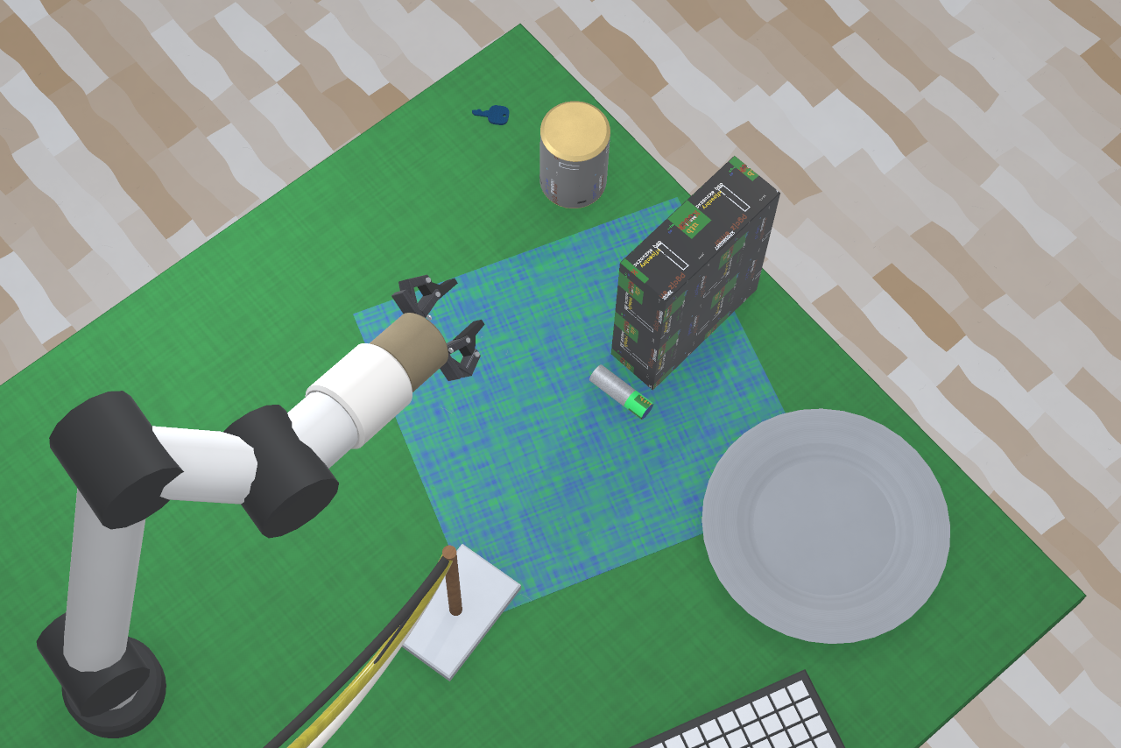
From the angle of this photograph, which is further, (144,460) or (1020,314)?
(1020,314)

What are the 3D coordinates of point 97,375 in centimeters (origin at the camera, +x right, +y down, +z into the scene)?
(-48.7, 0.1, 202.2)

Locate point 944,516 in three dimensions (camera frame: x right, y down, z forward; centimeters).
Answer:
(39.1, 14.5, 195.6)

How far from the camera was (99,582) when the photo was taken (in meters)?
1.596

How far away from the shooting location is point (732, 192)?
1879 millimetres

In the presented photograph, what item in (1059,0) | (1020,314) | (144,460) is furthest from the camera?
(1059,0)

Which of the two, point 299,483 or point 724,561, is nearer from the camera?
point 299,483

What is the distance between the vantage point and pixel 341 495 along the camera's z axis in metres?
1.972

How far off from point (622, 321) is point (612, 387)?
0.281 ft

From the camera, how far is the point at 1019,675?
276.8 centimetres

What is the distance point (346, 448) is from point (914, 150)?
5.837 ft

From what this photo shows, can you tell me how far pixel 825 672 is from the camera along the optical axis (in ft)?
6.249

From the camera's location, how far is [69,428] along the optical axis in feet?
4.799

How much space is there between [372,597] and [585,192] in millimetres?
496

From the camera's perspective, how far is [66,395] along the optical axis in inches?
79.21

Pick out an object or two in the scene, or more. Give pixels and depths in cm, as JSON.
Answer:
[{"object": "box", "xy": [693, 271], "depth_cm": 184.3}, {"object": "key", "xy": [494, 115], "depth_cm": 215.5}]

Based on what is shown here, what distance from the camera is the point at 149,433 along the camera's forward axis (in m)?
1.475

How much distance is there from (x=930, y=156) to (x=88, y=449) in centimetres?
196.2
